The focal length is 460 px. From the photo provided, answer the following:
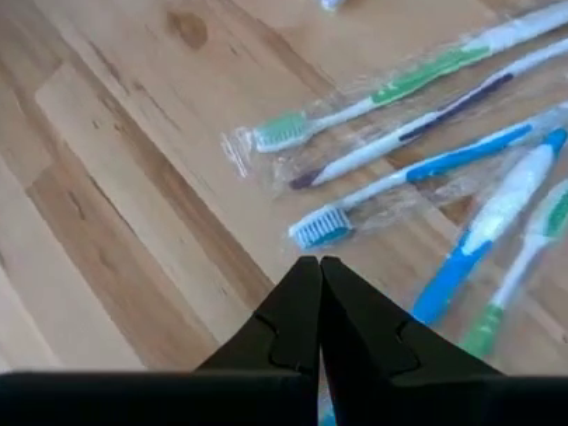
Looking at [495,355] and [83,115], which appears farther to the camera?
[83,115]

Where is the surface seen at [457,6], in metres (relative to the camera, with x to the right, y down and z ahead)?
(0.095, -0.113, 0.246)

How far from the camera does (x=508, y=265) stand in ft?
0.710

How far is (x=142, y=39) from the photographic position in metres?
0.299

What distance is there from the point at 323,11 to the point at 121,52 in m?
0.137

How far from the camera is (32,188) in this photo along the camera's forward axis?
30.1 centimetres

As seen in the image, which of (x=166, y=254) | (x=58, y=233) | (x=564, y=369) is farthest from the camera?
(x=58, y=233)

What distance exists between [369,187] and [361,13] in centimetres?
10.5

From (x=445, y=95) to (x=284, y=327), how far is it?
0.203m

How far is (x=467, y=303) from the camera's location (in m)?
0.219

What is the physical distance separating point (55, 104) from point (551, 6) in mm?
308

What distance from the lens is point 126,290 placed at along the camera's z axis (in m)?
0.270

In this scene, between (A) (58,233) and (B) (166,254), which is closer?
(B) (166,254)

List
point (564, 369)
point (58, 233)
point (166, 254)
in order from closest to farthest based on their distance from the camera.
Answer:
1. point (564, 369)
2. point (166, 254)
3. point (58, 233)

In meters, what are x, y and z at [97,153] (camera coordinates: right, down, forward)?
(-0.121, -0.039, 0.293)

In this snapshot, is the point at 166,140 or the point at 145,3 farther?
the point at 145,3

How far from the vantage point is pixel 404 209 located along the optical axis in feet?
0.769

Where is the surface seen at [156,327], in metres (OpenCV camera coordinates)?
(-0.074, 0.066, 0.261)

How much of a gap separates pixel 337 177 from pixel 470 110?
7.6cm

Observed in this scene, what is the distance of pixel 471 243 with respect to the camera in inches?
8.53

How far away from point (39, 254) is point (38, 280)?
17mm

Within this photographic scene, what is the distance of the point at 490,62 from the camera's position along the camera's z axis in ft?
0.773

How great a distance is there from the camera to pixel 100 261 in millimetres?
278
